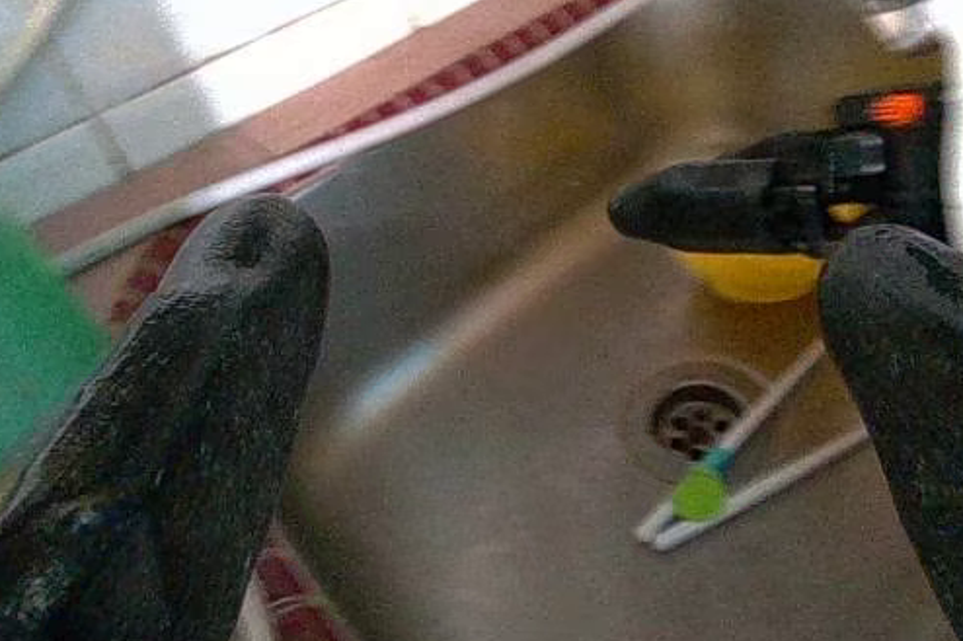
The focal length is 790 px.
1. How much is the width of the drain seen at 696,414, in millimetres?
I'd estimate 46 millimetres.
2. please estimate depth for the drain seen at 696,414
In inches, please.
16.2 inches.
